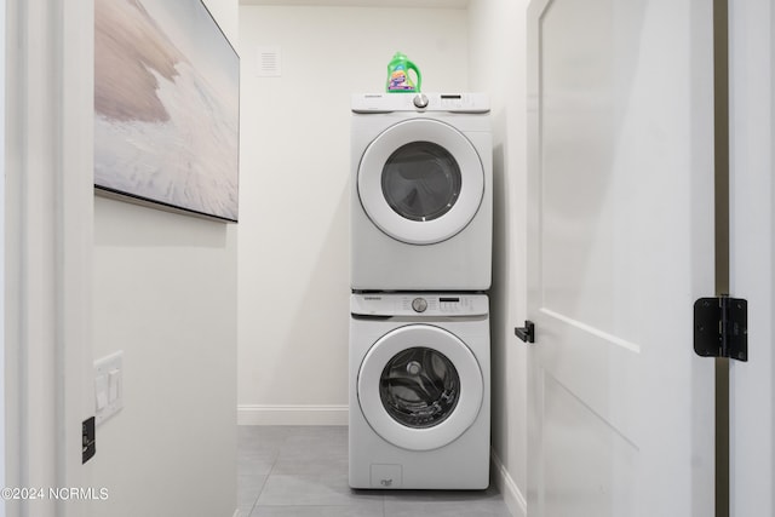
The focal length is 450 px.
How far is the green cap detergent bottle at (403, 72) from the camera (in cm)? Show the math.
Edges: (401, 52), (401, 92)
True size ≈ 19.3 cm
Size in pixels = 92 − 52 = 40 px
Depth = focal length × true size / size in pixels = 450 × 19.3 / 40 = 217.1 cm
